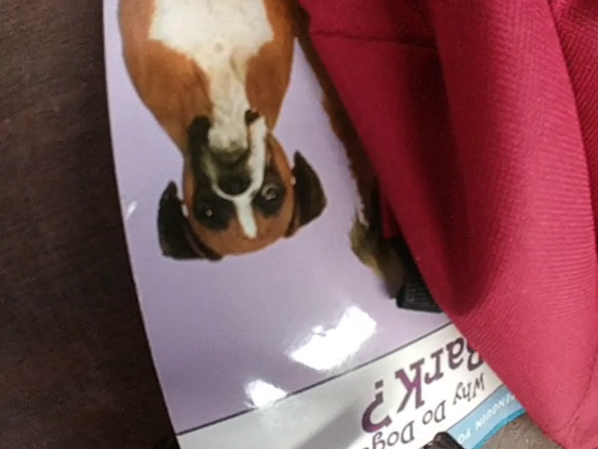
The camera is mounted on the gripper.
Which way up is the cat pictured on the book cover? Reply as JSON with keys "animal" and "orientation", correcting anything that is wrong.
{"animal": "dog", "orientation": "upside down"}
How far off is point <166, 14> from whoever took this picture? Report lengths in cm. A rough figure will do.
7cm
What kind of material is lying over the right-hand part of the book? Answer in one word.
Fabric
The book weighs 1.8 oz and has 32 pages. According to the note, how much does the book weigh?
1.8 oz
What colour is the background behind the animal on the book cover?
Light purple
